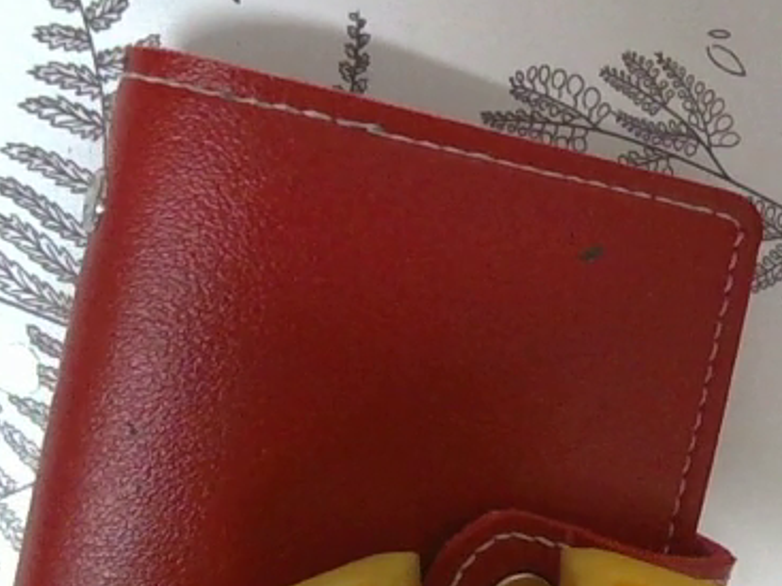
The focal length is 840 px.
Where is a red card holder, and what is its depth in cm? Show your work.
Position in the image: (393, 316)
Opposite edges: (59, 391), (697, 526)
Apparent span = sqrt((697 - 59)^2 + (526 - 391)^2) = 652 px
Physical span: about 6.9 cm
Distance from the camera = focal length * physical span / apparent span = 840 * 6.9 / 652 = 8.9 cm
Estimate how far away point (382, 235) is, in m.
0.083
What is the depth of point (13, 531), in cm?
9.9
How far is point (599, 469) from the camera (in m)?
0.090
